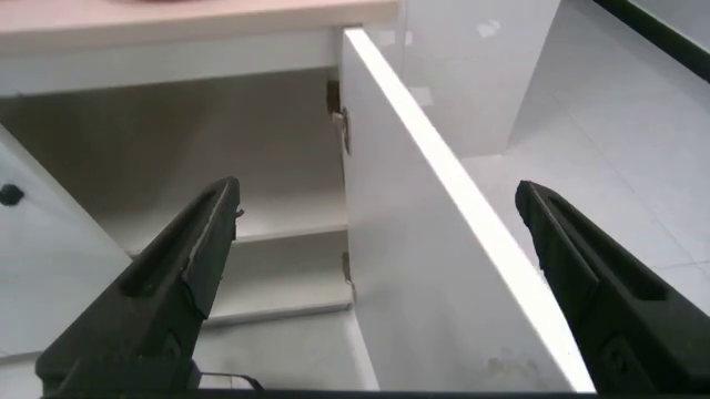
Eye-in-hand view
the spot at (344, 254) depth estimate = 0.823 m
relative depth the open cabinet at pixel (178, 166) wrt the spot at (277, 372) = -0.125 m
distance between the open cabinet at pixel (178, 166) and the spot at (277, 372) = 0.505 m
